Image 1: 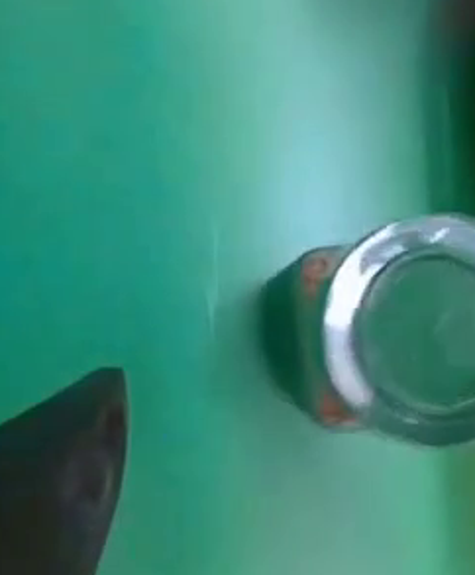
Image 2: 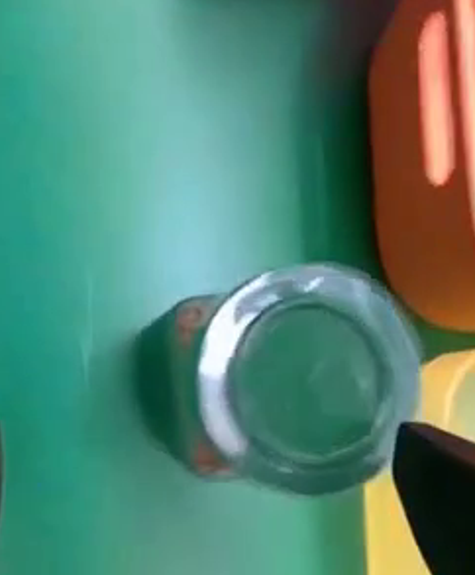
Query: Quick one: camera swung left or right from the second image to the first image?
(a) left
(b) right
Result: (a)
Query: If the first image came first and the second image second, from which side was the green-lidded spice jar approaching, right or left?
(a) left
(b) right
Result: (b)
